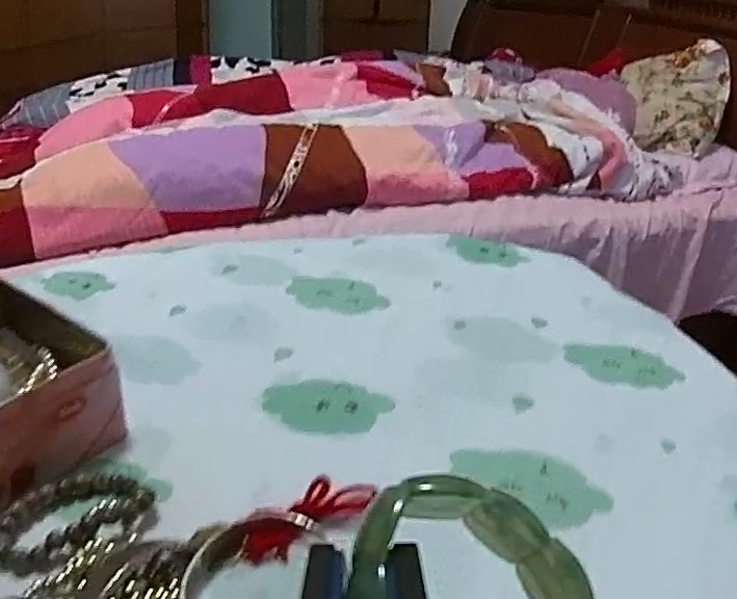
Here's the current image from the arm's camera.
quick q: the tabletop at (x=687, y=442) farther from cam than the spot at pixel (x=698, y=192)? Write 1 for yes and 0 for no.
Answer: 0
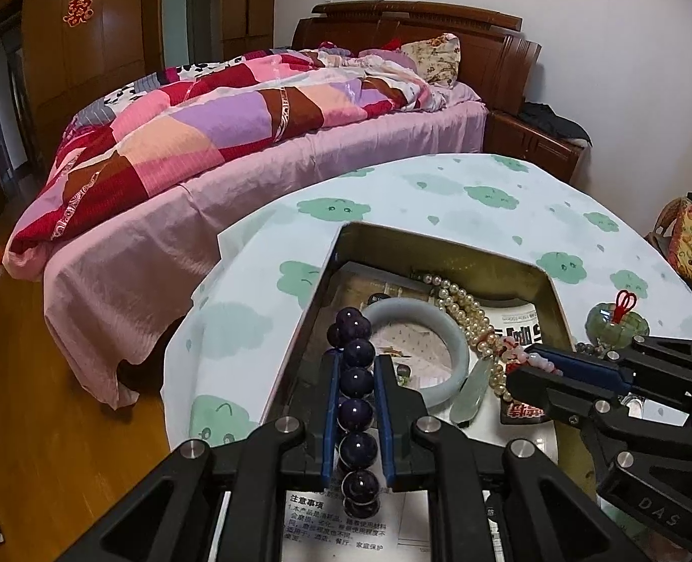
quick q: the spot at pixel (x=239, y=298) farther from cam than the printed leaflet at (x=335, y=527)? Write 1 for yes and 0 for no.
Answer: 1
